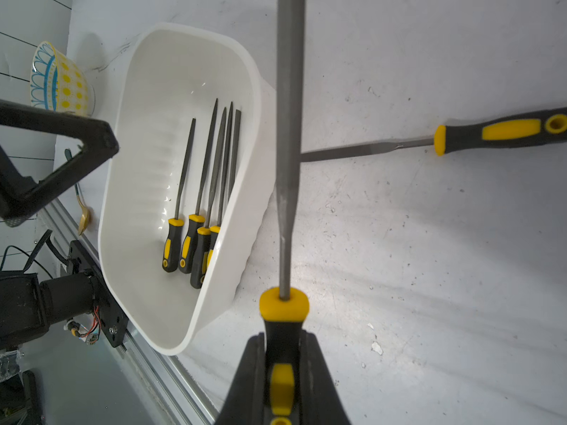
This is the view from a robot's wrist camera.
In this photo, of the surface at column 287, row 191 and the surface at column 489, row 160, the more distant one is the surface at column 489, row 160.
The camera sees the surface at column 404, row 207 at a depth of 181 mm.
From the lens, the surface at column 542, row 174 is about 145 mm away.
